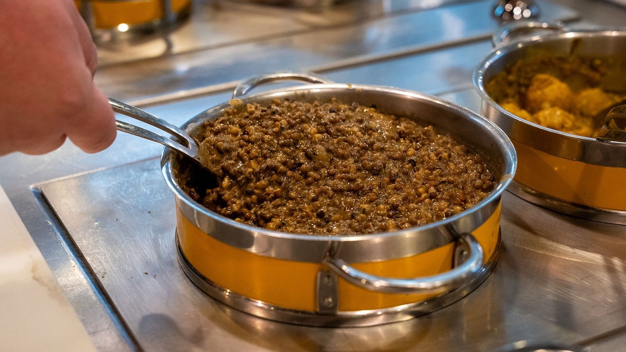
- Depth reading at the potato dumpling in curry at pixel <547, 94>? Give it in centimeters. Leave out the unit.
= 88.4
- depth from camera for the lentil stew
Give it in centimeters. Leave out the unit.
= 71.4
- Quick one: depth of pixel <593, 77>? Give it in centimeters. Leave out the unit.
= 92.7
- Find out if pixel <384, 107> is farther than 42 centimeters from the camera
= Yes
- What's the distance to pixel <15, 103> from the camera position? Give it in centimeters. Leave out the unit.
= 53.9
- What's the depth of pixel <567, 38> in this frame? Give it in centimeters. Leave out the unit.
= 91.8
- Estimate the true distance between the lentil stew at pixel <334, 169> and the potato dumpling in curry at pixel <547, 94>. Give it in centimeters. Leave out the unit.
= 28.8
